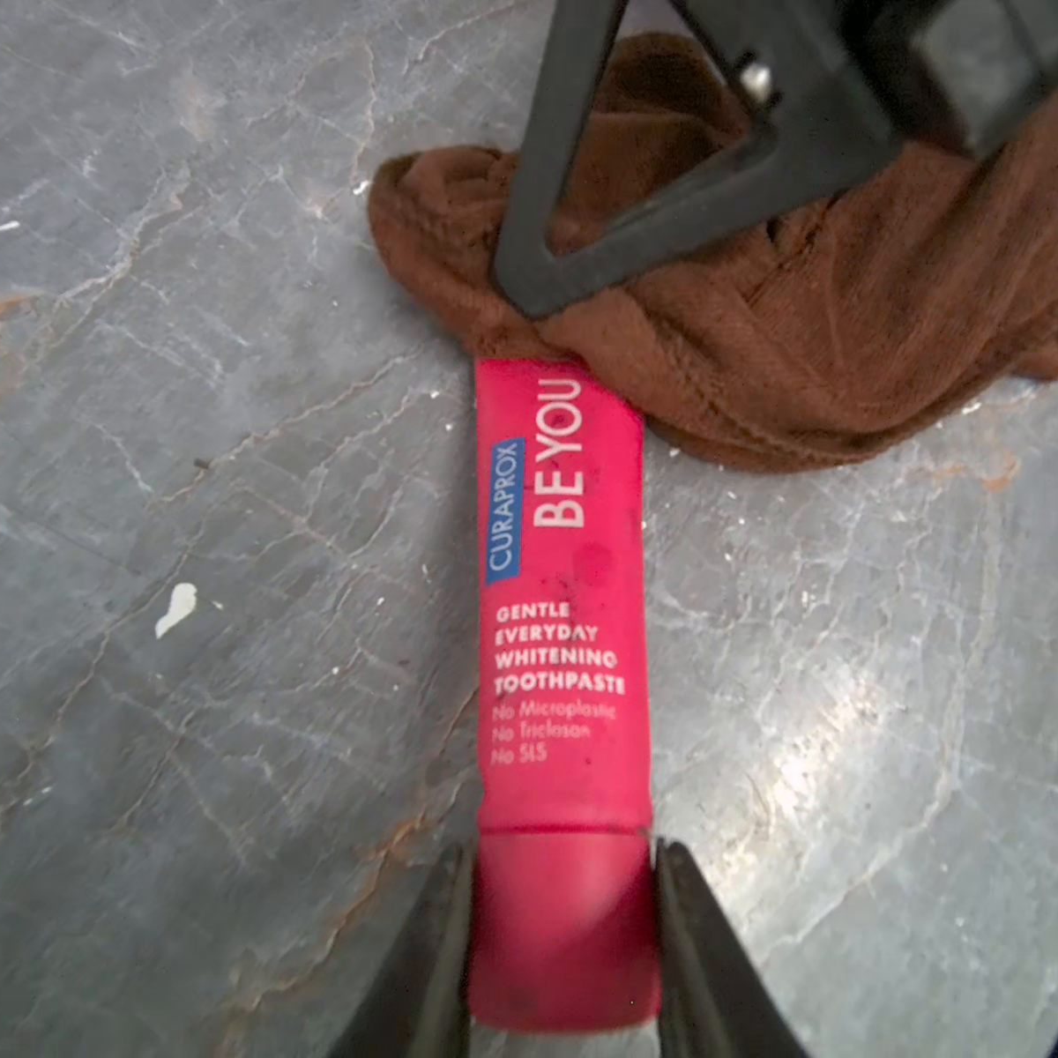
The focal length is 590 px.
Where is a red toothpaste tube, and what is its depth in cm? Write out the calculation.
Location: (562, 595)
Edge pixels: (480, 697), (648, 697)
Size in pixels = 648 - 480 = 168 px
Actual size ≈ 2.8 cm
Depth = focal length · actual size / size in pixels = 590 · 2.8 / 168 = 9.8 cm
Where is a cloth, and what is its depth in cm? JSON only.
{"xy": [819, 349], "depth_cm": 13.9}
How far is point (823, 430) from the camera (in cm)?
14.2
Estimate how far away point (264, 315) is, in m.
0.149
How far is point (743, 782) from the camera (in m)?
0.131
